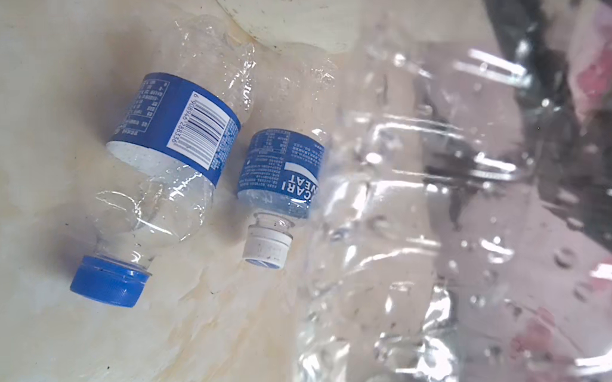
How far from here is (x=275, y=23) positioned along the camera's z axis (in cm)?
31.4

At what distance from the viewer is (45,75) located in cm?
23.9

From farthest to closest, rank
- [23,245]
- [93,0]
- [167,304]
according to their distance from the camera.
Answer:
[167,304], [93,0], [23,245]

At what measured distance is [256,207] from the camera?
0.312 m

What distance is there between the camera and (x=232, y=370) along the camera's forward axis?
1.058 ft

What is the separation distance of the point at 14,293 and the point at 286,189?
0.148m

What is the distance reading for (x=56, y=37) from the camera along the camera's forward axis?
24.3 centimetres

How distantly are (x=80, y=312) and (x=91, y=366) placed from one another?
0.030 m

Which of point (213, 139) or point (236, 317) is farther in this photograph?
point (236, 317)

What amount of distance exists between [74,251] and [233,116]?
0.350 ft

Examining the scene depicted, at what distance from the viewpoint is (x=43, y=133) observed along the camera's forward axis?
0.237 m

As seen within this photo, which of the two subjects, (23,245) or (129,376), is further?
(129,376)

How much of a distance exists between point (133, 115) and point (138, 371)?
0.143m

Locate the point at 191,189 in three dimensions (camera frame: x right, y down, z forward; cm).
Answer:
(-6.0, -0.1, 24.2)

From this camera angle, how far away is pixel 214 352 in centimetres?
31.0

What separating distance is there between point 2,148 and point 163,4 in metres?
0.124

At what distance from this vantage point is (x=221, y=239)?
31.8 centimetres

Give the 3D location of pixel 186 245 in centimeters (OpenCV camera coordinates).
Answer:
(-7.7, 3.5, 29.7)

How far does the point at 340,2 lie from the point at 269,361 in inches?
10.62

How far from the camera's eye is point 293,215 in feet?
1.010

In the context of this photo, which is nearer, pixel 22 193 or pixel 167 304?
pixel 22 193

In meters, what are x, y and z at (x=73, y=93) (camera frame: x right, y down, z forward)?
(-0.119, -0.048, 0.248)

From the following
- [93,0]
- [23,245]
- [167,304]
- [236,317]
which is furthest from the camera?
[236,317]
